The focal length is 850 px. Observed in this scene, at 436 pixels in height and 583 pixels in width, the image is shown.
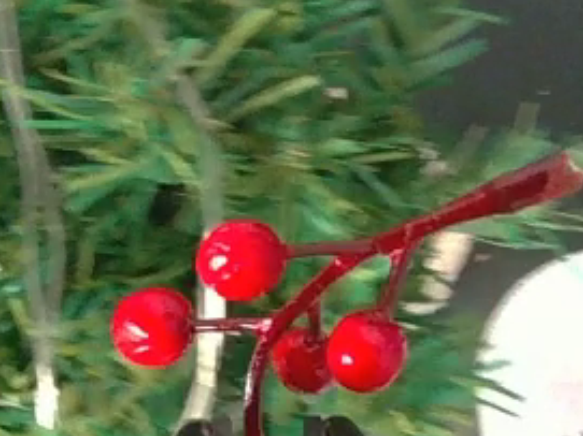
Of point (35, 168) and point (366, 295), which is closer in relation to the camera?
point (35, 168)

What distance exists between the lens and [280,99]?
14.7 centimetres

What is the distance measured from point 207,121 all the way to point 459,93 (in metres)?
0.242

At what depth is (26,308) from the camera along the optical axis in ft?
0.445

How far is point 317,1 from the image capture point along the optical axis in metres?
0.155

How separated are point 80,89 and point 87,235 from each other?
0.024 m

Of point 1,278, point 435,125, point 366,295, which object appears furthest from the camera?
point 435,125

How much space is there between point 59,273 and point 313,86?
5.5 cm

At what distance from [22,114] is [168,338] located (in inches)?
2.21

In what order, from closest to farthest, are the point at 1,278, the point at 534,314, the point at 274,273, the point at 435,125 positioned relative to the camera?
the point at 274,273
the point at 1,278
the point at 534,314
the point at 435,125

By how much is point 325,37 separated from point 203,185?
0.041 m

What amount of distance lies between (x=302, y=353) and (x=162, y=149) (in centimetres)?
4.7

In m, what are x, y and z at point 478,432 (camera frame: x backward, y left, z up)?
(-0.340, -0.073, -0.084)

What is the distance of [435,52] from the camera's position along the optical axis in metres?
0.220

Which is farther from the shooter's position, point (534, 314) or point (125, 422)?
point (534, 314)

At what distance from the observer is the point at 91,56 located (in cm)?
13.6

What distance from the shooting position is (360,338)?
9.3 centimetres

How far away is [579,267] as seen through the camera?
0.234 meters

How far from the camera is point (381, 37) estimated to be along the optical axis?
20.8cm

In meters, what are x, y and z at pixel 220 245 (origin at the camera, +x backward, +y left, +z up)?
(-0.094, 0.008, -0.003)

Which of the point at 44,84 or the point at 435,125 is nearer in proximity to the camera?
the point at 44,84

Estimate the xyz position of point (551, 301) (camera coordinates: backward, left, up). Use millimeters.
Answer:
(-238, -71, -23)

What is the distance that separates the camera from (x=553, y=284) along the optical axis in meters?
0.237
